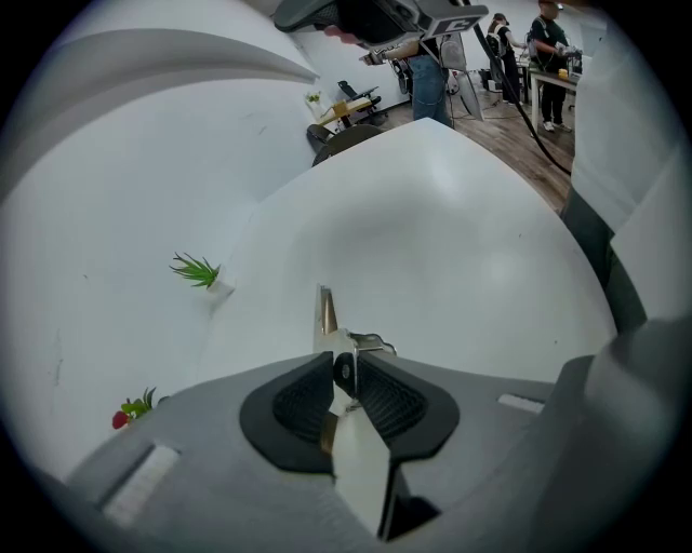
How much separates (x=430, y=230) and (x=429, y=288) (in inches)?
2.73

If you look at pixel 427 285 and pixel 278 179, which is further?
pixel 278 179

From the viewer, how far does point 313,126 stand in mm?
1092

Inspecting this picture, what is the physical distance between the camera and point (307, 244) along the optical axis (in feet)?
0.835

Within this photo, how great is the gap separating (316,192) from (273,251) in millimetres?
157

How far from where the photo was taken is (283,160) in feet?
2.450

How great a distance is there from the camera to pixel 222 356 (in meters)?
0.235

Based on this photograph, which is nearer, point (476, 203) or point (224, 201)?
point (476, 203)

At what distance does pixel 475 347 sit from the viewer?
10.1cm

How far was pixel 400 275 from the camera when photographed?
16.0 centimetres

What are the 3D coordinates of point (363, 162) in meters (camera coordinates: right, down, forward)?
(0.038, -0.236, 0.307)

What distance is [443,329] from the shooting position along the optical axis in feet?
0.389

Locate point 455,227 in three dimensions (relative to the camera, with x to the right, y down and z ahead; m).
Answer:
(0.119, -0.050, 0.154)

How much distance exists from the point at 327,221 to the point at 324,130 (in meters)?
1.558

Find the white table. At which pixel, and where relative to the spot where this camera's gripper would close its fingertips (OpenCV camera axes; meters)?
(433, 237), offset (0.086, -0.093, 0.052)

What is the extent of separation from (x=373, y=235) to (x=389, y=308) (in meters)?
0.095

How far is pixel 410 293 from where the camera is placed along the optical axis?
147 millimetres

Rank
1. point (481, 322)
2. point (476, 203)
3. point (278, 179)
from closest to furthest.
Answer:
1. point (481, 322)
2. point (476, 203)
3. point (278, 179)
